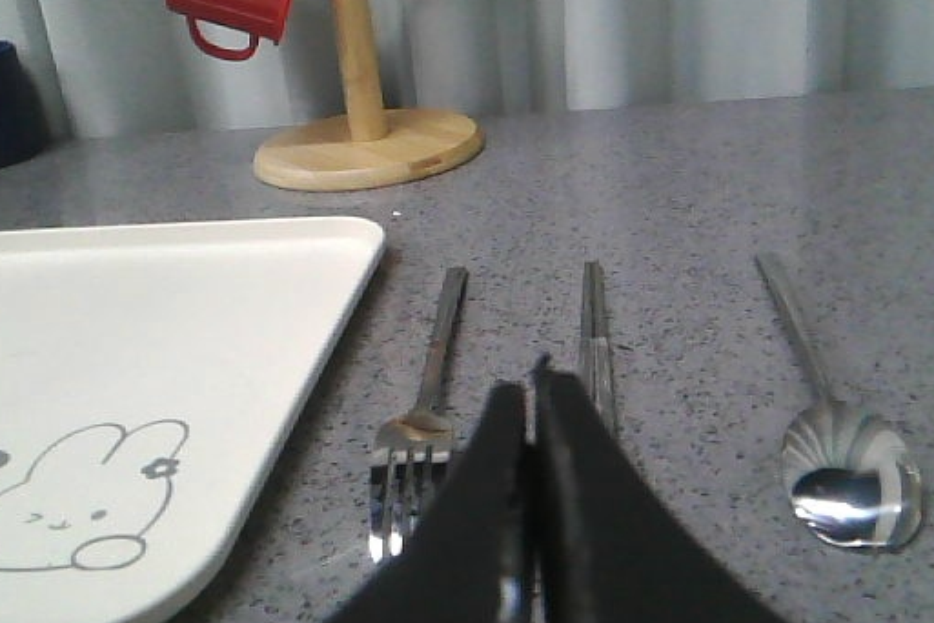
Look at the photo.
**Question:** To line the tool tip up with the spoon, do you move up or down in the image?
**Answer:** down

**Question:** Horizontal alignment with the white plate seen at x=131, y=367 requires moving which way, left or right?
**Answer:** left

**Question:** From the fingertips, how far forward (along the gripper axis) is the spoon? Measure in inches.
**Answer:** 4.4 inches

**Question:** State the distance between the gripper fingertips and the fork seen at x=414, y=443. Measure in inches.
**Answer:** 6.2 inches

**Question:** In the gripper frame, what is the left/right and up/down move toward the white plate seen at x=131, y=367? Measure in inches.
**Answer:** 6.2 inches to the left; 4.5 inches down

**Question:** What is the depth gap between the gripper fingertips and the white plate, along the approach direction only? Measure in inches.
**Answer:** 8.3 inches

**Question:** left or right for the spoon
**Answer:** right

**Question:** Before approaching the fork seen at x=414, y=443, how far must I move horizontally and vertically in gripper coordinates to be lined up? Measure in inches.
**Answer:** 1.4 inches to the left; 3.5 inches down

